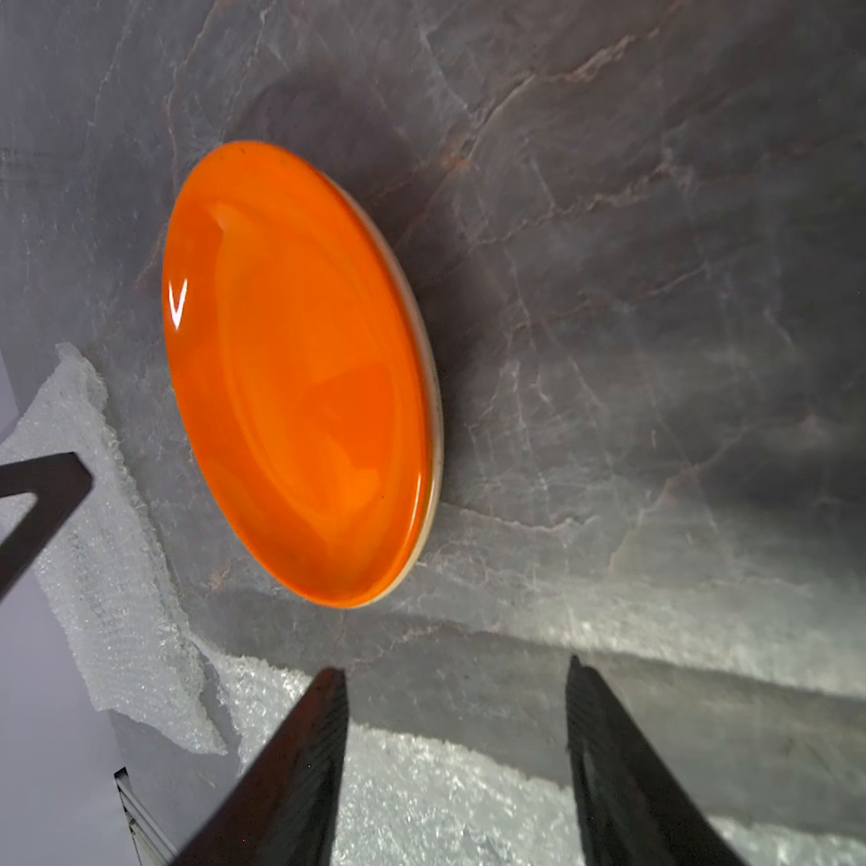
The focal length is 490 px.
Could you work out how far sideways the hand needs to shift to line up with the bubble wrap located at (99, 569) in inches? A rough figure will do. Write numbers in words. -> twelve inches left
Could you work out how far sideways the hand needs to shift to line up with the orange plate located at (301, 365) in inches? A rough figure will do. Write numbers in words. -> two inches left
Looking at the wrist feed, should the fingers be moved up or down to point at the orange plate? -> up
